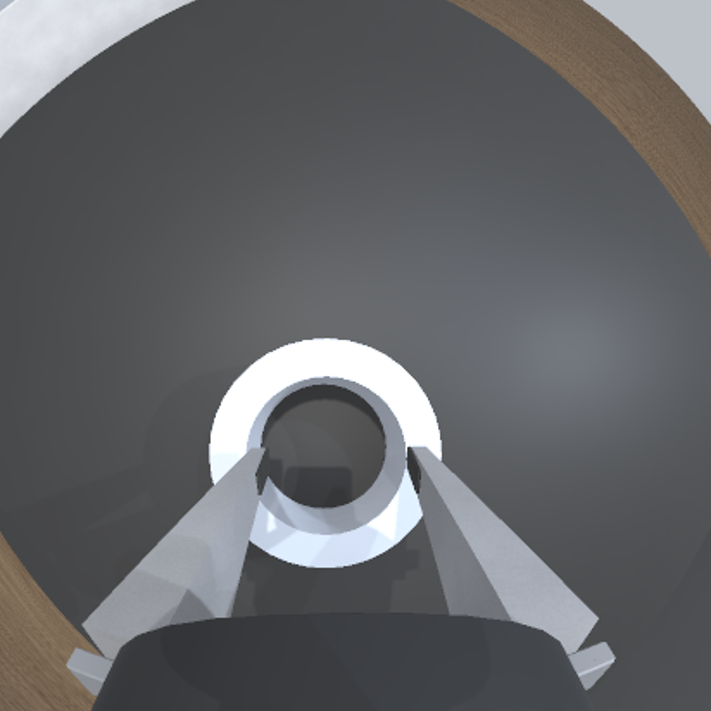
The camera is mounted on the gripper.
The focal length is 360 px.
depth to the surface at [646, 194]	11 inches
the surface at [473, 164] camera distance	10 inches
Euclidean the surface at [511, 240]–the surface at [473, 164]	3 inches
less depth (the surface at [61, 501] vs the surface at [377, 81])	The surface at [61, 501]
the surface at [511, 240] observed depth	10 inches
